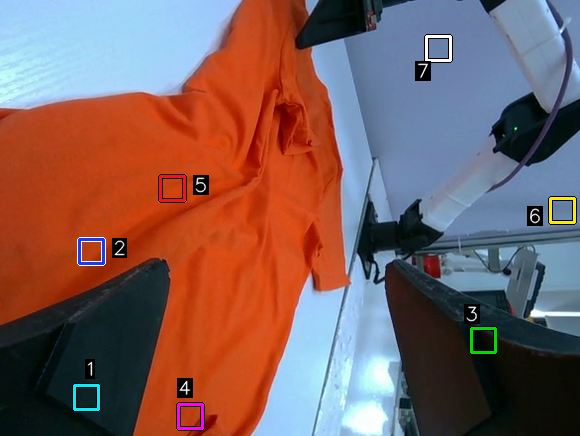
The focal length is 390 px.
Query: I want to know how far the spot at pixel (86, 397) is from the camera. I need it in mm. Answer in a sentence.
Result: Judging by eye, the spot at pixel (86, 397) is 90 mm from the camera.
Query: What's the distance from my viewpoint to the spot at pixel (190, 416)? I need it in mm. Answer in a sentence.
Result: In camera coordinates, the spot at pixel (190, 416) has a depth of 261 mm.
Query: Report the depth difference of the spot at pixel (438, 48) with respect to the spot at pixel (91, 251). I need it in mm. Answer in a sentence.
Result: Relative to the spot at pixel (91, 251), the spot at pixel (438, 48) is further back by 660 mm.
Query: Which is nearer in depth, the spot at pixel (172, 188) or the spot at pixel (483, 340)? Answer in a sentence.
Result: Between the spot at pixel (172, 188) and the spot at pixel (483, 340), the one more in the foreground is the spot at pixel (483, 340).
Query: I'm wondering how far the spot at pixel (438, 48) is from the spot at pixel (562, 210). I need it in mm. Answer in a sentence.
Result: The spot at pixel (562, 210) and the spot at pixel (438, 48) are 507 mm apart.
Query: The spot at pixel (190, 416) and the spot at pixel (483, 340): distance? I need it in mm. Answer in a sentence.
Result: Going straight from the spot at pixel (190, 416) to the spot at pixel (483, 340) covers 242 mm.
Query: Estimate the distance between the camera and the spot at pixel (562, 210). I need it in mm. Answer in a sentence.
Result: From where the picture was taken, the spot at pixel (562, 210) is about 948 mm away.
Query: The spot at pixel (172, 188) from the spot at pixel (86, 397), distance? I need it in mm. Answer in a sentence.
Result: In the real scene, the spot at pixel (172, 188) and the spot at pixel (86, 397) are separated by 182 mm, point to point.
